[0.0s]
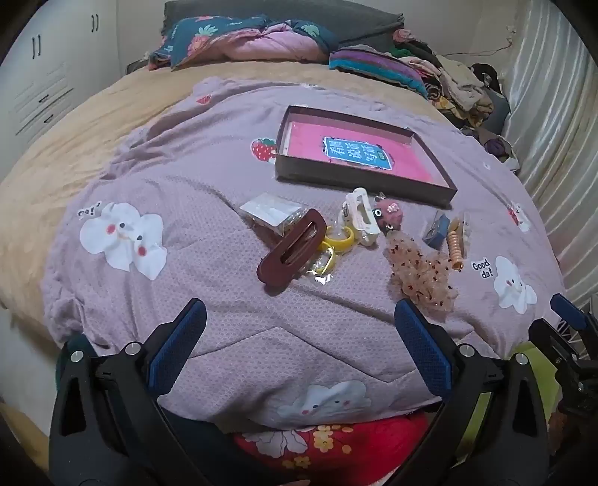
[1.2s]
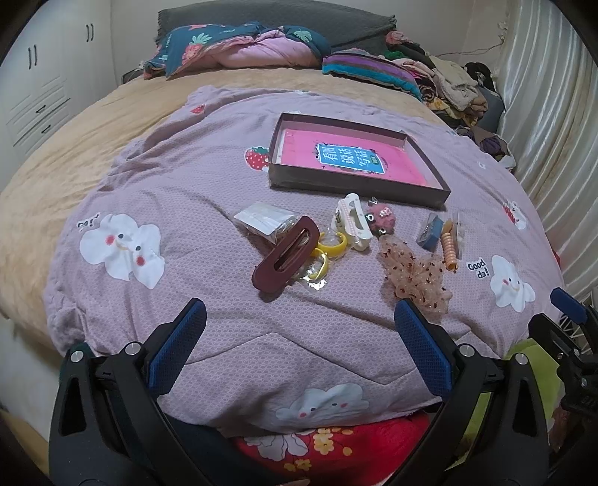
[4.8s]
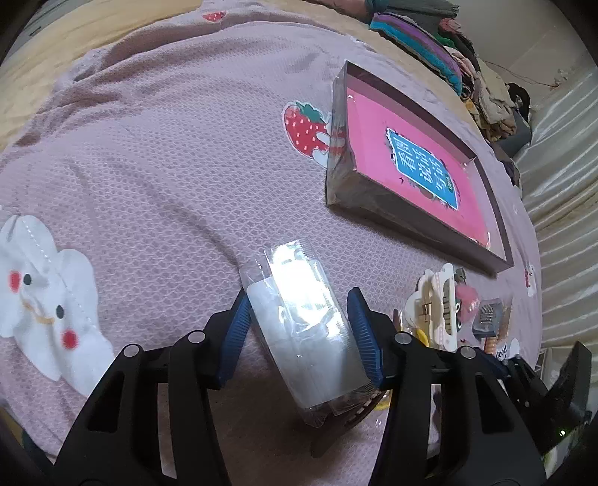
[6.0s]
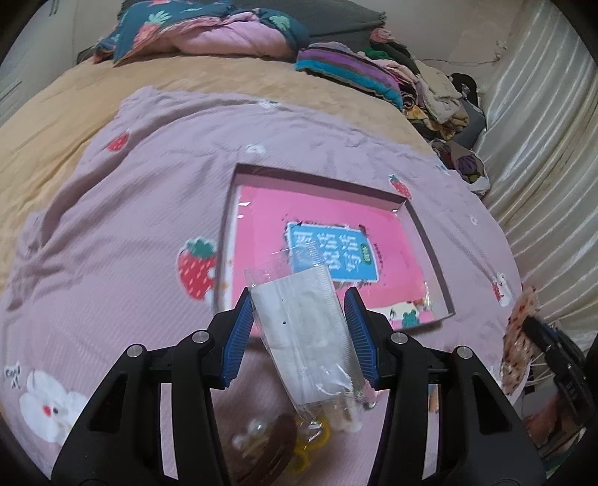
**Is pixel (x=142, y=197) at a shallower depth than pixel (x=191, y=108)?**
yes

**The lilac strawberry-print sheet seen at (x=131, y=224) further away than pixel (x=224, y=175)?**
no

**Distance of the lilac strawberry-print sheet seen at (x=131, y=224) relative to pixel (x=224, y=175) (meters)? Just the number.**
0.152

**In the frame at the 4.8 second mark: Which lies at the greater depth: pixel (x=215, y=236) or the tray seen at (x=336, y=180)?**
tray seen at (x=336, y=180)

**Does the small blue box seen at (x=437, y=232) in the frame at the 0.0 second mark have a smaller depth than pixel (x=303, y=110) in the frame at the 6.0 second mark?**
yes

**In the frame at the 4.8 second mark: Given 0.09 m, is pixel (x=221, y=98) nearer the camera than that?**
no

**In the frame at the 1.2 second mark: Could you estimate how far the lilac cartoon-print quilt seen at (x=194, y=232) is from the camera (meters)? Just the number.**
0.257

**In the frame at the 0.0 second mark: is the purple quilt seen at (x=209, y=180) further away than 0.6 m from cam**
no

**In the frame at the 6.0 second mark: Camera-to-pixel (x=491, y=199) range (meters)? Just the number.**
1.212

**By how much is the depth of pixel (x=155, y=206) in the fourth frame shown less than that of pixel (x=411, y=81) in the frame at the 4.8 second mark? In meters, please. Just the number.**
0.174

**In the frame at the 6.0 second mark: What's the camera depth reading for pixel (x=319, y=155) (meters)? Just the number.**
0.421

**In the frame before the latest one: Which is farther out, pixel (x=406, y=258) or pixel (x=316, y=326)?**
pixel (x=406, y=258)

